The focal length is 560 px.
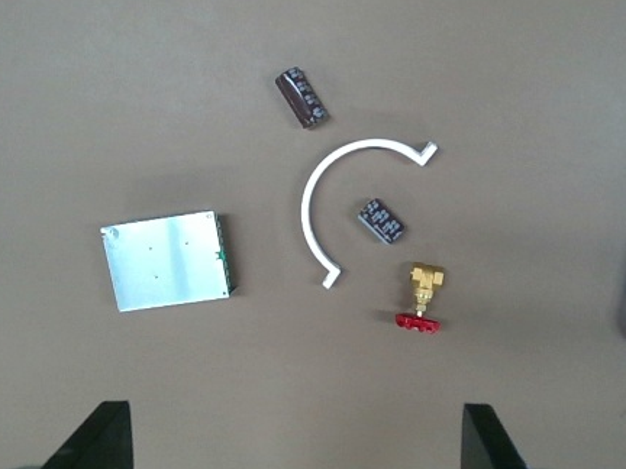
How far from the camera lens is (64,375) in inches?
27.65

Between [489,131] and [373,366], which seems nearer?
[489,131]

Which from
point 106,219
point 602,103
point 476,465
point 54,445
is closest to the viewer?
point 476,465

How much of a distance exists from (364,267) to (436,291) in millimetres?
89

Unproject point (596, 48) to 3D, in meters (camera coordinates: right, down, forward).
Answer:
(0.305, -0.201, 0.587)

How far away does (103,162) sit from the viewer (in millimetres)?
653

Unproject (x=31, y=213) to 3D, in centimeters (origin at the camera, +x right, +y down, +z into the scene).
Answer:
(-33.2, -2.5, 67.0)

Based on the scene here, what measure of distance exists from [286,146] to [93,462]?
1.724ft

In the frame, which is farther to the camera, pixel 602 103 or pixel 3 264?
pixel 3 264

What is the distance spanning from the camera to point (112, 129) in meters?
0.646

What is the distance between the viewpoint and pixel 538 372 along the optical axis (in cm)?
65.4

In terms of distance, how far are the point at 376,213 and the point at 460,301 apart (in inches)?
5.71

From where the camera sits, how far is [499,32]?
1.945 ft

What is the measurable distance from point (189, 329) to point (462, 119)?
0.401m

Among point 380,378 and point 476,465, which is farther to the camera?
point 380,378

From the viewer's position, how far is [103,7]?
623 mm

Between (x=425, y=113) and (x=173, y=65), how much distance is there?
0.286 meters

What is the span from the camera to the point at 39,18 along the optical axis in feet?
2.067

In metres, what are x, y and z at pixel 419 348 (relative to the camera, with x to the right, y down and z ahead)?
(0.126, 0.134, 0.660)

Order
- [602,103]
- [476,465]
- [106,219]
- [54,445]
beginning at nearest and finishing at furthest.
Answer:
1. [476,465]
2. [602,103]
3. [106,219]
4. [54,445]

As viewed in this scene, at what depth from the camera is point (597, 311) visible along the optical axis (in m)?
0.635

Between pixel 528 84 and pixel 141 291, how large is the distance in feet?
1.593

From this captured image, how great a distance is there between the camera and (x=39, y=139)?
0.654 meters
